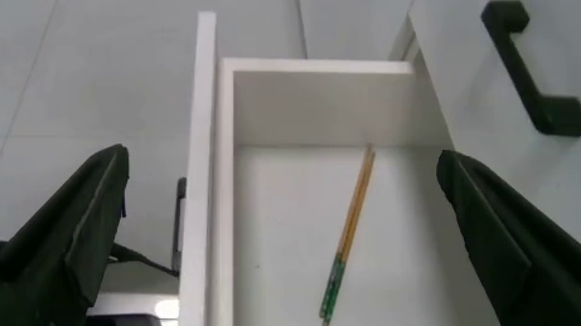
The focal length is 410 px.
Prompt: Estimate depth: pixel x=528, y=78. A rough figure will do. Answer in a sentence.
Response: It's about 237 millimeters away.

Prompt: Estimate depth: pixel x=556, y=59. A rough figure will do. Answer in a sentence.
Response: It's about 229 millimeters away.

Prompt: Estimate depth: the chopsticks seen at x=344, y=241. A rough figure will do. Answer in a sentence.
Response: It's about 477 millimeters away.

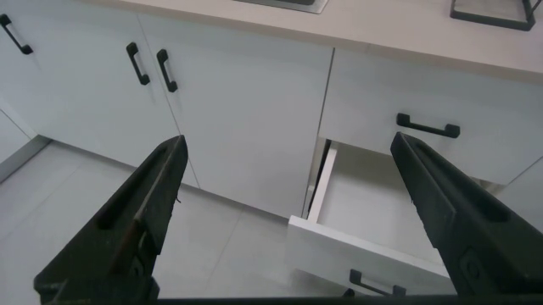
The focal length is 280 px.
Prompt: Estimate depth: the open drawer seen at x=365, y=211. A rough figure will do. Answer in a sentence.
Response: It's about 672 millimeters away.

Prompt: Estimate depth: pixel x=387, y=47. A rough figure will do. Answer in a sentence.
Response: It's about 382 millimeters away.

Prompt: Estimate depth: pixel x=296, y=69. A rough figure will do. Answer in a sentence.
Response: It's about 475 millimeters away.

